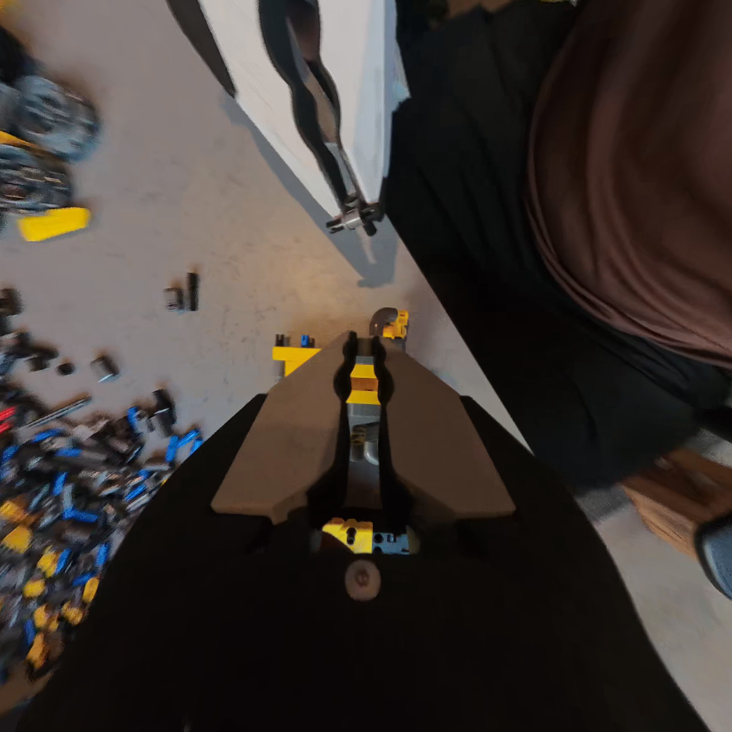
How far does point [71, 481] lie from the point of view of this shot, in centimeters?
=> 20.2 cm
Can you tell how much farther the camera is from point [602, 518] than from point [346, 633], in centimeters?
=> 88.6 cm
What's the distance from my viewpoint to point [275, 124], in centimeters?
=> 11.7 cm
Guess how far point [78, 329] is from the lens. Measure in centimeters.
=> 19.6 cm
